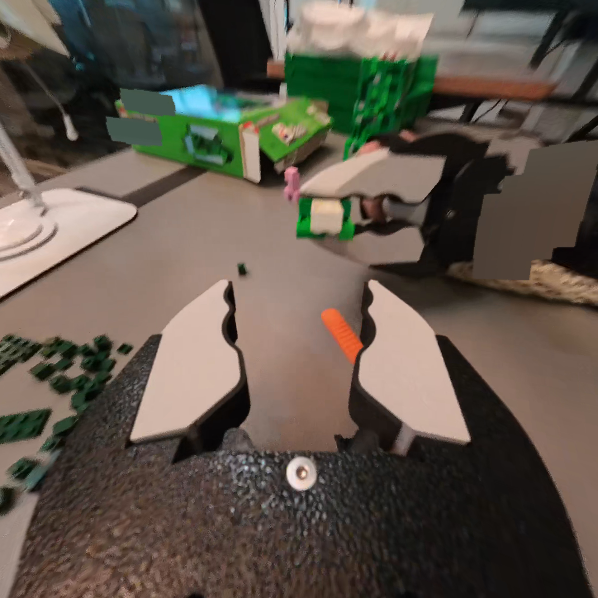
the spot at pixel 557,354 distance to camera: 0.201 m.
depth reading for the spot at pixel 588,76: 1.877 m.
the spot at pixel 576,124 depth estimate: 2.625 m.
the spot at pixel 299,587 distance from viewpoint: 0.037 m.
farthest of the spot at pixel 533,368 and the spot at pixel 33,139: The spot at pixel 33,139.
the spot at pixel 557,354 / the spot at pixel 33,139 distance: 3.818 m.
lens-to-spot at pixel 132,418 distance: 0.063 m.
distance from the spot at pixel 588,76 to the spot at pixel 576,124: 1.062 m.
